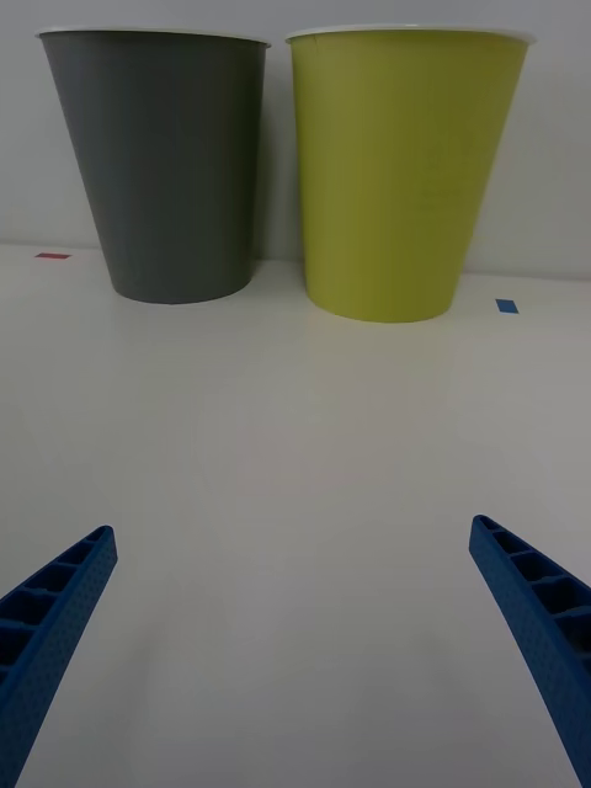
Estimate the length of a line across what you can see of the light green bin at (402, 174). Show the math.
Physical span ≈ 23.2 cm
Edges: (409, 28), (409, 321)
Span in the image = 321 - 28 = 293 px
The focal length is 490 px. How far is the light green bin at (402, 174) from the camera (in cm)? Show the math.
Depth = focal length · physical span / span in the image = 490 · 23.2 / 293 = 38.8 cm
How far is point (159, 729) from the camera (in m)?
0.17
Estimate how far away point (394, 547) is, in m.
0.24
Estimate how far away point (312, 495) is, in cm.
27.2
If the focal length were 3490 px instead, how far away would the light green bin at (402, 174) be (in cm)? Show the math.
Depth = focal length · physical span / span in the image = 3490 · 23.2 / 293 = 276.3 cm
